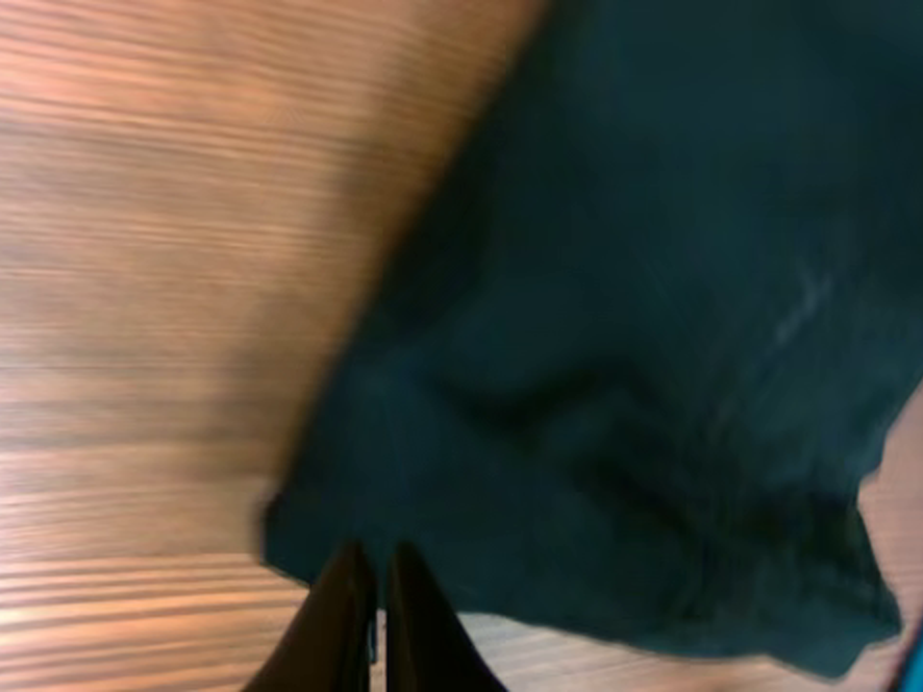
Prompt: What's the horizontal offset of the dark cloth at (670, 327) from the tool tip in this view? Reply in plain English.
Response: Laterally, the dark cloth at (670, 327) lies away from the gripper tips by 10.5 cm to the right.

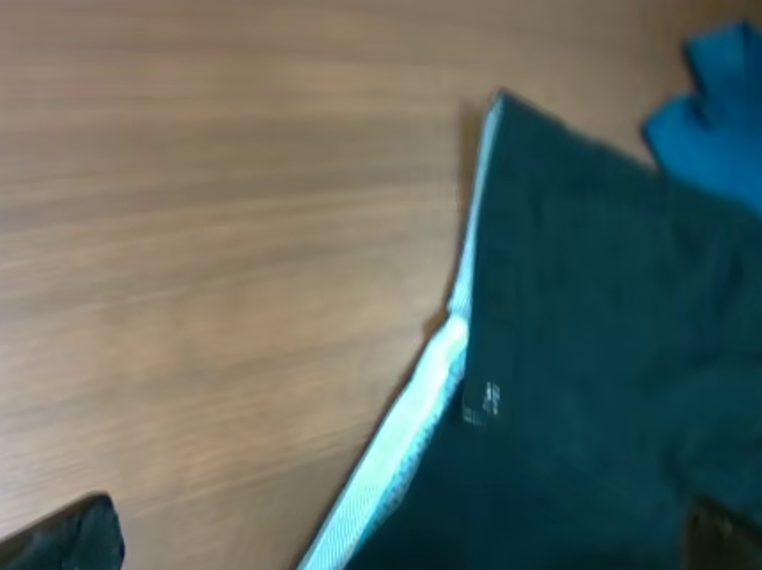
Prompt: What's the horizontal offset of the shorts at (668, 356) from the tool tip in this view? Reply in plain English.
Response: Laterally, the shorts at (668, 356) lies away from the gripper tips by 20.6 cm to the right.

